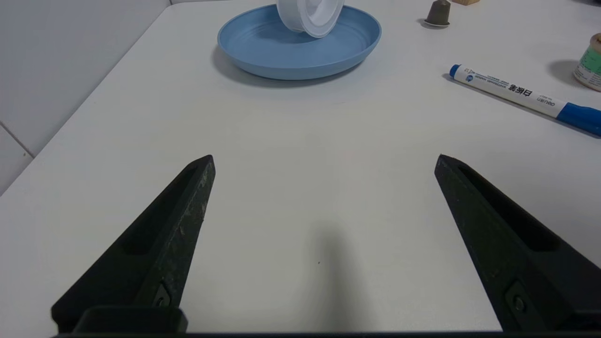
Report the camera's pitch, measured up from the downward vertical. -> 45°
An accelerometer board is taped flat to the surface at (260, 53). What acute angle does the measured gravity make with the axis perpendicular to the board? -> 3°
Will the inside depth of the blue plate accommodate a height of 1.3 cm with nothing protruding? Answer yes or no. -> yes
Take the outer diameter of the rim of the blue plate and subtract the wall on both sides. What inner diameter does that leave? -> 18.4 cm
